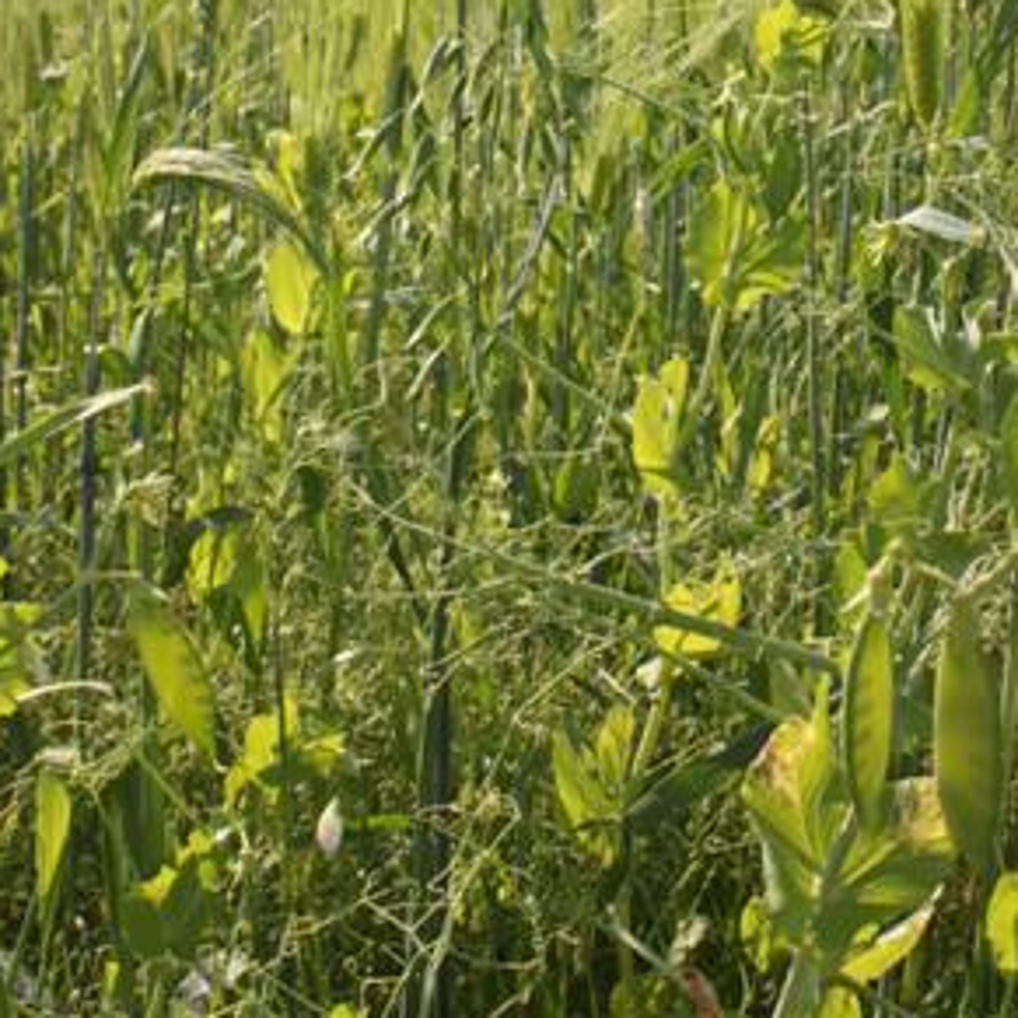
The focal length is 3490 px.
[request] How far back from the green pod at (970, 739) is the spot at pixel (134, 428) along the optical axis?
A) 19.8cm B) 35.4cm C) 63.4cm
[reply] C)
[request] distance the spot at pixel (134, 428) and the green pod at (970, 739)
A) 130.7cm B) 70.1cm
[reply] B)
[request] Find the depth of the spot at pixel (778, 243).
A) 33.8cm B) 241.7cm C) 65.1cm D) 125.4cm
[reply] D)
[request] How far away does the spot at pixel (820, 788) sit from the point where this was shot?
A) 30.1cm B) 51.4cm C) 87.5cm D) 149.1cm
[reply] C)
